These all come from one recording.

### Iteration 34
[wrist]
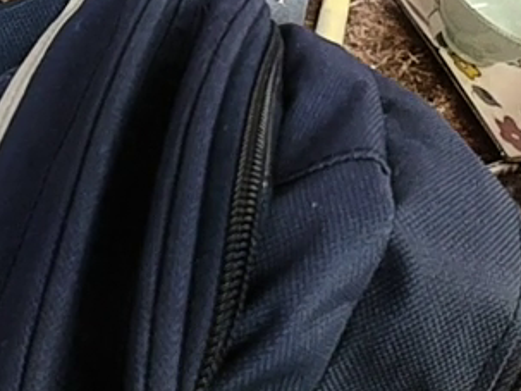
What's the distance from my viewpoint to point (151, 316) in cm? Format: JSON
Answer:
{"answer_cm": 8.5}

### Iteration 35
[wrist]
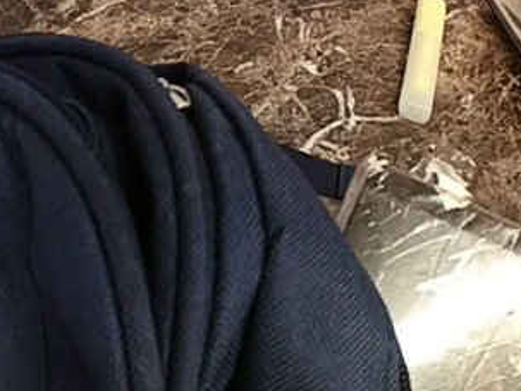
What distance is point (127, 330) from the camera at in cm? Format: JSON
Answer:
{"answer_cm": 8.0}
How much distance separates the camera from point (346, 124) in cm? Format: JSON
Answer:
{"answer_cm": 38.5}
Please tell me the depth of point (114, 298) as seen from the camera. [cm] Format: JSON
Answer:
{"answer_cm": 8.2}
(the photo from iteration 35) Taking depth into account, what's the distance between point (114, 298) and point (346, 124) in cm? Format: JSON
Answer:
{"answer_cm": 31.9}
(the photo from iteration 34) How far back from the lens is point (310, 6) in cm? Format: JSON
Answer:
{"answer_cm": 48.9}
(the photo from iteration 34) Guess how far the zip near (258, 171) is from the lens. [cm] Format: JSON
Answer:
{"answer_cm": 10.2}
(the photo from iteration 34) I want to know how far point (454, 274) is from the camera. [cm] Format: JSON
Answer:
{"answer_cm": 10.0}
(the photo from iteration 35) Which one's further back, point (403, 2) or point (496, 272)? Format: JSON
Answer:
{"answer": "point (403, 2)"}
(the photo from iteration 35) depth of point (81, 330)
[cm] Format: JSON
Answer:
{"answer_cm": 8.4}
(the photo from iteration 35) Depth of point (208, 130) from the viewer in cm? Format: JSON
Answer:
{"answer_cm": 9.6}
